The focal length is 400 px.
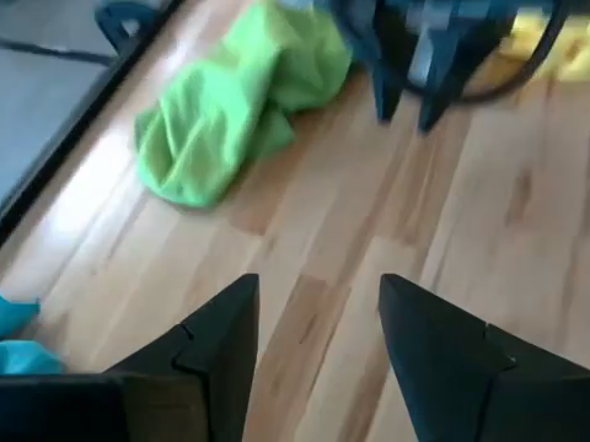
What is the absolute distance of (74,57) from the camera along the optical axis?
7.399ft

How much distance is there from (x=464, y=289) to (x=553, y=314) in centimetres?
5.7

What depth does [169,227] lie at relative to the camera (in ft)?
1.225

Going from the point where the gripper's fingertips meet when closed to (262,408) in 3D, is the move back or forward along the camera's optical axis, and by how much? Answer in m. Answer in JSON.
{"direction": "forward", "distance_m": 0.168}

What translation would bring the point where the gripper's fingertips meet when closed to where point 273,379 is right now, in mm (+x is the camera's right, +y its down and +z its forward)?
(-24, 95, 176)

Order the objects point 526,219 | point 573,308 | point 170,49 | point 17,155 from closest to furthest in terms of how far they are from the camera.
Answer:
1. point 573,308
2. point 526,219
3. point 170,49
4. point 17,155

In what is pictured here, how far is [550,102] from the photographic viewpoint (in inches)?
13.37

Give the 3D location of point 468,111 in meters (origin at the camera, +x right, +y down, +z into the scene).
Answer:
(0.154, -0.098, 0.356)

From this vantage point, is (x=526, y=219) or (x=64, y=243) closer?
(x=526, y=219)

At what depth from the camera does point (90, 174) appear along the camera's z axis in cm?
43.4

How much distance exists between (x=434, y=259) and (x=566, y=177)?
0.395 ft

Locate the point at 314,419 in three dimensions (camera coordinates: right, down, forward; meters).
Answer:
(0.013, 0.134, 0.267)

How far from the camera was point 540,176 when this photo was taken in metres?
0.311

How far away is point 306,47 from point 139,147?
0.667ft

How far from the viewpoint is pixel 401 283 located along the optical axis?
3.92 inches

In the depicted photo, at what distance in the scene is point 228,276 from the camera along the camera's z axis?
334 mm

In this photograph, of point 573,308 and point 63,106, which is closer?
point 573,308

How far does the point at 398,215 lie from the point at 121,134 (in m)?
0.326

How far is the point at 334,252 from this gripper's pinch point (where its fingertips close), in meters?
0.214

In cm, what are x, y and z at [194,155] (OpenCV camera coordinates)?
(-9.4, -6.1, 37.1)

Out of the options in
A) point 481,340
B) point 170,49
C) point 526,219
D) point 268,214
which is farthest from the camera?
point 170,49

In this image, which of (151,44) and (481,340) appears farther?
(151,44)

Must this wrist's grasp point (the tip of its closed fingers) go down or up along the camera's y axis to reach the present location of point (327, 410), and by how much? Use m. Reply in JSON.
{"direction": "down", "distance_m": 0.108}

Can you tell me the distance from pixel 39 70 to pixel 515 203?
106.39 inches

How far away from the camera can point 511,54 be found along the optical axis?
1.186ft

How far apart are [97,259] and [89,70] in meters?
2.203

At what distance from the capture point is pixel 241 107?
1.191 ft
